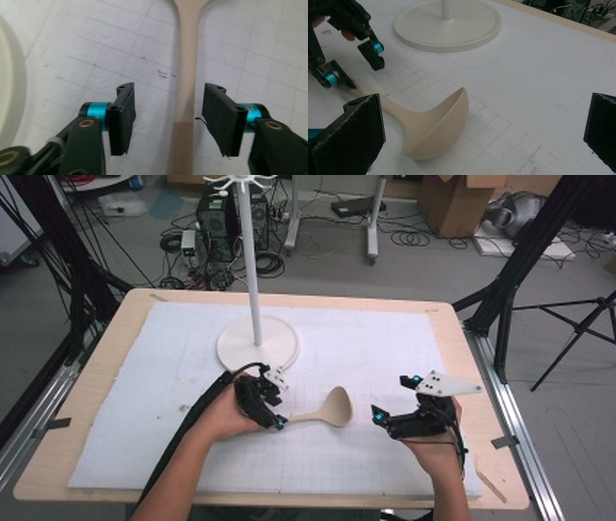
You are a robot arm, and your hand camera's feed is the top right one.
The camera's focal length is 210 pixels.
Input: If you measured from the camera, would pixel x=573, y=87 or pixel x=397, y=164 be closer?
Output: pixel x=397, y=164
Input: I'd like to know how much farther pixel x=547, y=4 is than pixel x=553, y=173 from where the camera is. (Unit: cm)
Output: 139.2 centimetres
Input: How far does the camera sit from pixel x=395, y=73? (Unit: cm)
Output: 31.3 centimetres
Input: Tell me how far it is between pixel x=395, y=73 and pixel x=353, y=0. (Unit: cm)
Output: 10.6 centimetres
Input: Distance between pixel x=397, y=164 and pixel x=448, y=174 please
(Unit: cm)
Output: 5.3 centimetres
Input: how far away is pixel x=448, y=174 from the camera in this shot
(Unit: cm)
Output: 20.0 centimetres
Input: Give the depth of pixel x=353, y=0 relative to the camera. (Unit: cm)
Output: 25.6 centimetres
